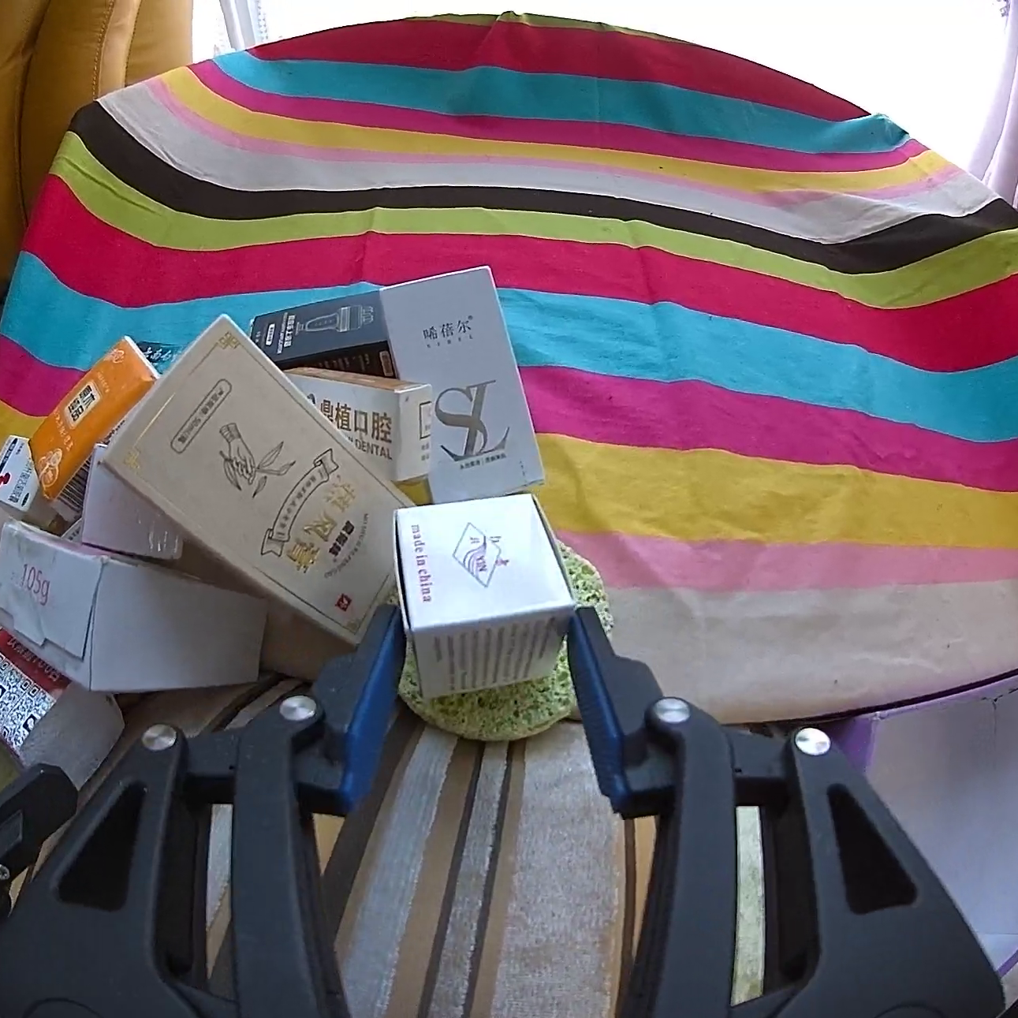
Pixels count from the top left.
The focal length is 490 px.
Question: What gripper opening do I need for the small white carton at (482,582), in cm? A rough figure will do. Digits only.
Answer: 4

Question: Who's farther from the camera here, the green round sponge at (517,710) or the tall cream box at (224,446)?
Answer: green round sponge

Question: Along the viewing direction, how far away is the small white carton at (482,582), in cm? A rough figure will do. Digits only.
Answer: 12

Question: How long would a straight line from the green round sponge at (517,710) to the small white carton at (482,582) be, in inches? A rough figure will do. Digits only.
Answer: 2

